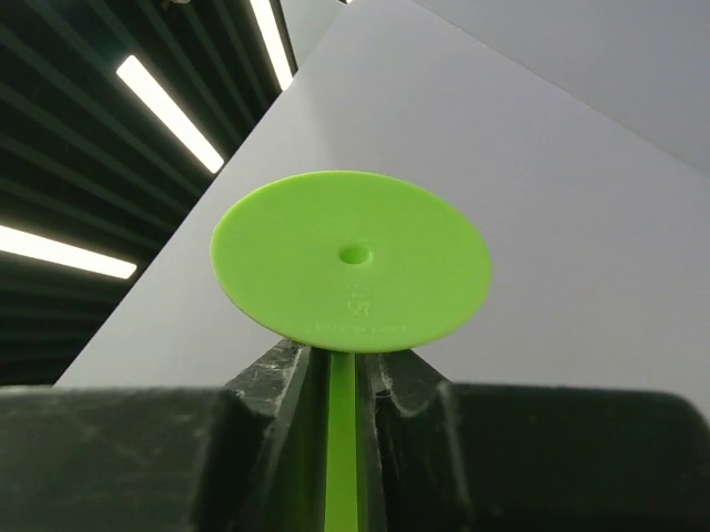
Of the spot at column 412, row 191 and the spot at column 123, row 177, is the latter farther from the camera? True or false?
True.

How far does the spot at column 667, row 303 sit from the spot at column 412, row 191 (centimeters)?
71.3 centimetres.

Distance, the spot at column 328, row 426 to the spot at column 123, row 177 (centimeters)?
273.9 centimetres.

